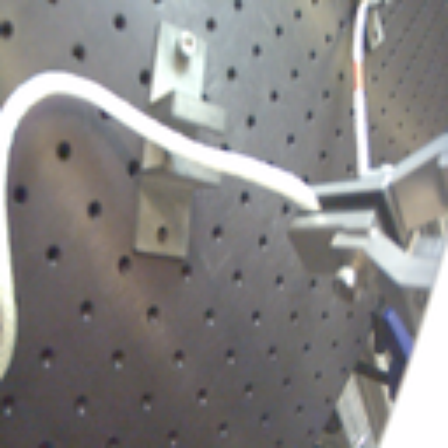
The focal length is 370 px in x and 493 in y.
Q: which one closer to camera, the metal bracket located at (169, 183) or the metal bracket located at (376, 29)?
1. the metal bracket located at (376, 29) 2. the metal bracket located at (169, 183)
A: 2. the metal bracket located at (169, 183)
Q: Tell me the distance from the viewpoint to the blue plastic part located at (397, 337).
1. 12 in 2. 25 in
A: 1. 12 in
